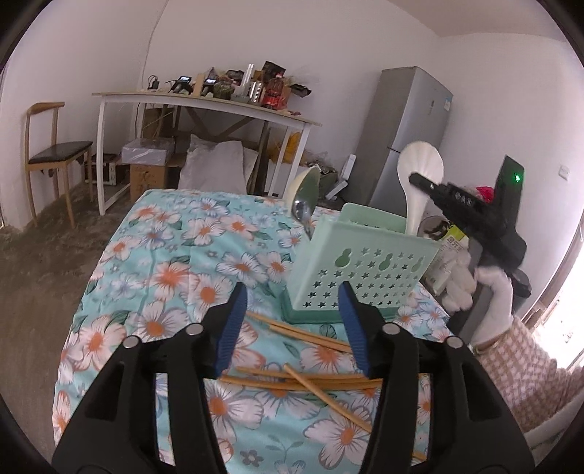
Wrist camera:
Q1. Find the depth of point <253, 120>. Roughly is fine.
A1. Roughly 183 cm.

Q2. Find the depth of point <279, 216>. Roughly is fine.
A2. Roughly 44 cm.

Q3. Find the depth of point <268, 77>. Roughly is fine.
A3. Roughly 151 cm.

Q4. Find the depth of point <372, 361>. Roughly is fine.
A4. Roughly 7 cm.

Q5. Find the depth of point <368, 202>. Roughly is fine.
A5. Roughly 202 cm.

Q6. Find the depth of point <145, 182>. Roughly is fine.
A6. Roughly 107 cm.

